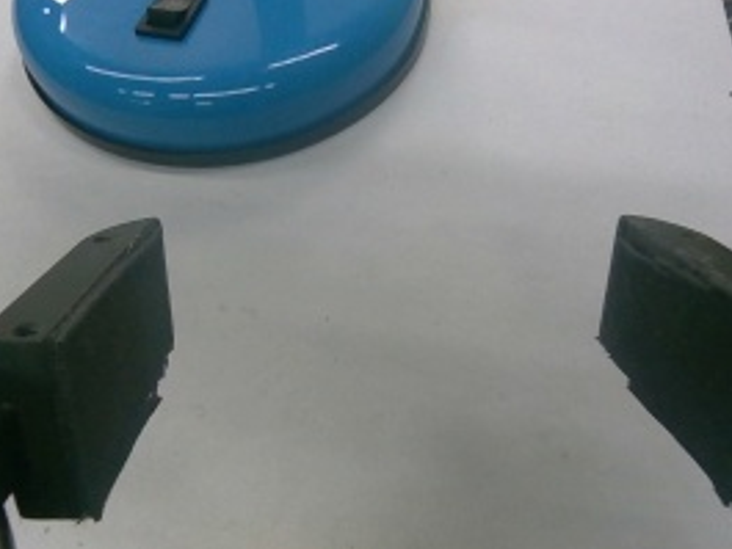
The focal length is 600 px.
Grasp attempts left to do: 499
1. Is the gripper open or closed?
It is open.
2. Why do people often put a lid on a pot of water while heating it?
A lid keeps heat in so the water boils sooner.
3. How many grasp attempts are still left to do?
There are 499 grasp attempts left to do.
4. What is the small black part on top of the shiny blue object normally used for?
It looks like a switch, which is normally used to turn a device on or off.
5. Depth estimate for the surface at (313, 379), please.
148 millimetres
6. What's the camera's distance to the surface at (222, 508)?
134 millimetres
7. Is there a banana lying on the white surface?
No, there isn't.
